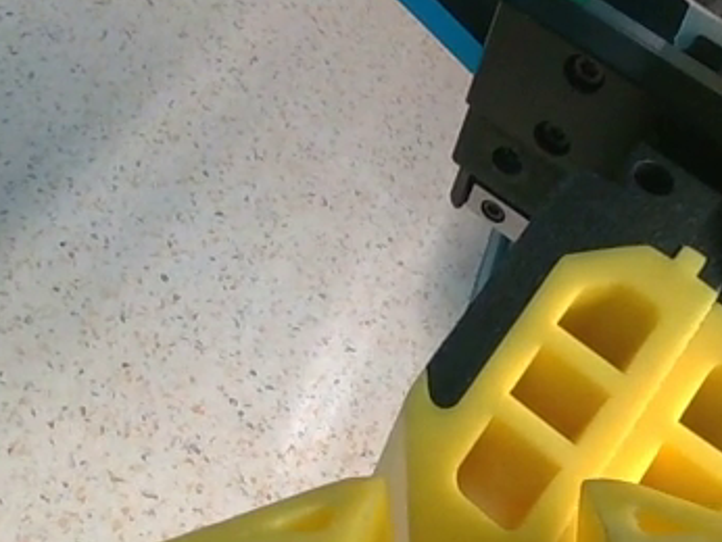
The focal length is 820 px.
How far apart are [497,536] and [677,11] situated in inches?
24.28

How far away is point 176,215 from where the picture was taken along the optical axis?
1.293 feet

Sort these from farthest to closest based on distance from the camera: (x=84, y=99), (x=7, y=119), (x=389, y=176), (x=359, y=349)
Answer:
(x=389, y=176)
(x=359, y=349)
(x=84, y=99)
(x=7, y=119)

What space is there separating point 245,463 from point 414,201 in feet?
0.710

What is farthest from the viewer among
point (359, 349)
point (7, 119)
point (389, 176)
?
point (389, 176)

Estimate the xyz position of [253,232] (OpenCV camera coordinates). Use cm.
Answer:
(-5.3, -2.0, 41.8)

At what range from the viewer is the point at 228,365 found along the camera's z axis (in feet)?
1.226

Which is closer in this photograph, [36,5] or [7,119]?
[7,119]

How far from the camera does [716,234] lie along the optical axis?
107 millimetres

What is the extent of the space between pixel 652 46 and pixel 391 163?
397mm

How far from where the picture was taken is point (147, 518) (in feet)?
1.053

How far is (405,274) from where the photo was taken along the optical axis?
476 millimetres

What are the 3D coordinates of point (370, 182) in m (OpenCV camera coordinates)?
(0.006, -0.054, 0.495)

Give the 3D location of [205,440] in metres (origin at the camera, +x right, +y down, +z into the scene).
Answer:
(-0.063, 0.069, 0.350)

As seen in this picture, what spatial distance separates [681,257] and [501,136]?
4.8 cm

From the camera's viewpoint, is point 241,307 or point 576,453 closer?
point 576,453

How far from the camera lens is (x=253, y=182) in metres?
0.434

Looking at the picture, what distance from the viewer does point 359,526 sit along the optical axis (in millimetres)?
79

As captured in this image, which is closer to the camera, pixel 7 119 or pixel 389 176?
pixel 7 119

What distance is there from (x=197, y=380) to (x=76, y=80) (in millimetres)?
154

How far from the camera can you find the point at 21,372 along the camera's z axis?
31.9 centimetres

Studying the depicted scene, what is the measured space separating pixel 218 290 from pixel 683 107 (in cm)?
29.8

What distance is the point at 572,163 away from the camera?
13.3cm
